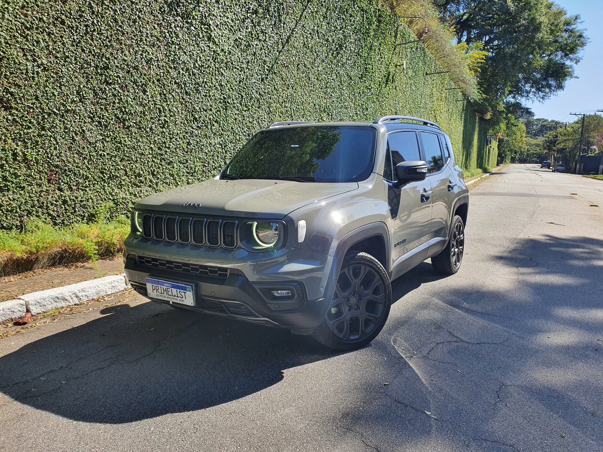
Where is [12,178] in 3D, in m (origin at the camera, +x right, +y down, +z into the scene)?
(-3.36, -0.56, 5.20)

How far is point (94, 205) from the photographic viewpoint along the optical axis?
6.18 m

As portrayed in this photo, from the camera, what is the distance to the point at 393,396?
2.95 m

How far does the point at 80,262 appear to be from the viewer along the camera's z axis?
18.1ft

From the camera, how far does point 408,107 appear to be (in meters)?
17.0

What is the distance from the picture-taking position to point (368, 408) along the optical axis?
281 cm

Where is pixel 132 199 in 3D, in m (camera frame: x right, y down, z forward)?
(-2.54, -0.39, 6.70)

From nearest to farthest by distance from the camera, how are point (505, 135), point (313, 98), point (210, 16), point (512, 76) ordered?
point (210, 16)
point (313, 98)
point (512, 76)
point (505, 135)

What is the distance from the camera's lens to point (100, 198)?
247 inches

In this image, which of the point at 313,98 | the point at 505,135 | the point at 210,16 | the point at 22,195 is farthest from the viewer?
the point at 505,135

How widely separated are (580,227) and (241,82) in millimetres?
8096

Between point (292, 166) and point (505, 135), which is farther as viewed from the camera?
point (505, 135)

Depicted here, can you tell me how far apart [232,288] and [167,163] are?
15.6ft

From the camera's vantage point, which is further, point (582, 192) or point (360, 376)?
point (582, 192)

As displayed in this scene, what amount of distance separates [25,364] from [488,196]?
17572mm

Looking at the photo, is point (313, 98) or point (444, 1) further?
point (444, 1)

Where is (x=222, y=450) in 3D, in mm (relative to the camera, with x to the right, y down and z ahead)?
(-421, 1203, 2396)

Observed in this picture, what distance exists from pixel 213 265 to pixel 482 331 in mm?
2572

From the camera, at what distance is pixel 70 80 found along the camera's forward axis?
18.6 feet

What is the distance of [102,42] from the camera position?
596 cm

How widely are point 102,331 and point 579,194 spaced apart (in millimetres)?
21001

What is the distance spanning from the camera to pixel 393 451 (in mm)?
2393

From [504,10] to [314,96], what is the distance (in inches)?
1083
